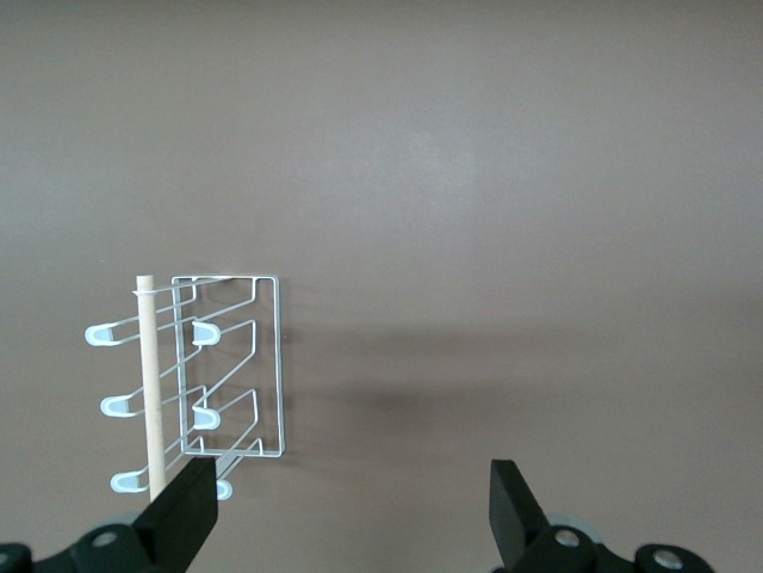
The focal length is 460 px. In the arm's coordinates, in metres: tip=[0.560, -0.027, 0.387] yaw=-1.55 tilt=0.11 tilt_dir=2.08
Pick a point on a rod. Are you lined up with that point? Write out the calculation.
Rod: at (152, 381)
Going straight down, the gripper lands at: (409, 298)
Gap right in the image: about -0.214 m
Gap up in the image: about -0.044 m
Image right, in the arm's axes = (cos(yaw), sin(yaw)) = (cos(-1.55), sin(-1.55)) = (0.021, -1.000)
Image up, in the arm's axes = (-sin(yaw), cos(yaw)) = (1.000, 0.021)
Move = gap right * image right + gap up * image up = -0.214 * (0.021, -1.000) + (-0.044) * (1.000, 0.021) = (-0.048, 0.213) m
New position = tip + move = (0.560, -0.027) + (-0.048, 0.213) = (0.512, 0.186) m
Distance to move = sqrt((-0.048)^2 + 0.213^2) = 0.218 m
Lined up (within 0.02 m)? 0.218 >= 0.02, so no
